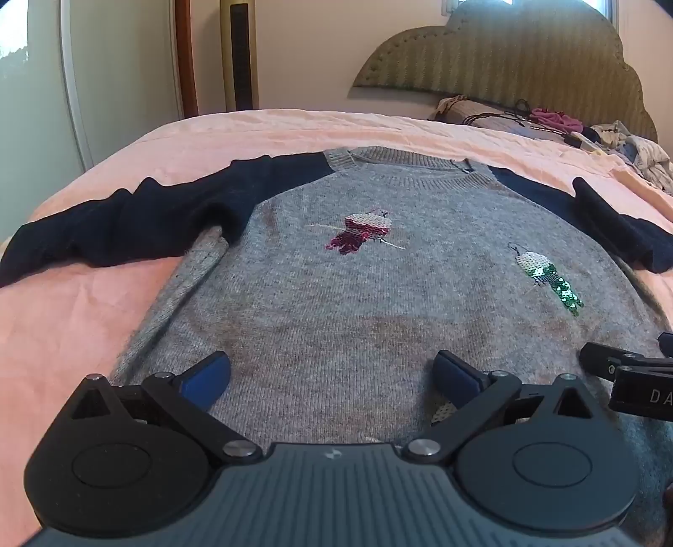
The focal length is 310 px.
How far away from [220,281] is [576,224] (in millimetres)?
333

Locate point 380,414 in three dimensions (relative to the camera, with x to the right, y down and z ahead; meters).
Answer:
(0.021, 0.056, 0.126)

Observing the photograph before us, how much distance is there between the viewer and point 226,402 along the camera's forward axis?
128 millimetres

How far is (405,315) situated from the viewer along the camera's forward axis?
0.549 ft

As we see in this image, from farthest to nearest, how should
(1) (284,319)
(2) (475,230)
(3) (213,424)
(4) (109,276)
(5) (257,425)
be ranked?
(2) (475,230)
(4) (109,276)
(1) (284,319)
(5) (257,425)
(3) (213,424)

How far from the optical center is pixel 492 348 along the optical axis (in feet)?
0.484

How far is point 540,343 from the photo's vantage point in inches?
5.79

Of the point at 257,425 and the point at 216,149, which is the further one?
the point at 216,149

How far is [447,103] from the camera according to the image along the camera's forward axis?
3.537ft

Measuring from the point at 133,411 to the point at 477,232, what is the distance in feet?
0.805

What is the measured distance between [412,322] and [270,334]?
7.4 centimetres

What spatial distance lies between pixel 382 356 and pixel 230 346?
0.075 m

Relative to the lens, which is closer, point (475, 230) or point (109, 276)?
point (109, 276)

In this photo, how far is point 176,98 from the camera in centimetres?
108.5

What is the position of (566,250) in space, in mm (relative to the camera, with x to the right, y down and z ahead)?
(202, -27, 216)

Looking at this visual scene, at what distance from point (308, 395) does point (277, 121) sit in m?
0.502

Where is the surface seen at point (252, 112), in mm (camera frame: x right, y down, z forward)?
(-159, -343, 566)

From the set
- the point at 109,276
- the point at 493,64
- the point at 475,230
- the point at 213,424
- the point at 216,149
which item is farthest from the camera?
the point at 493,64

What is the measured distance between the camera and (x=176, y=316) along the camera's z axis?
16.5cm

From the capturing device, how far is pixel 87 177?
0.342 metres

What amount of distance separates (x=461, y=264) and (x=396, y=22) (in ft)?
4.301

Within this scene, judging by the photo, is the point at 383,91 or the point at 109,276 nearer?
the point at 109,276

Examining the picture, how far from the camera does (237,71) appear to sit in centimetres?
93.0
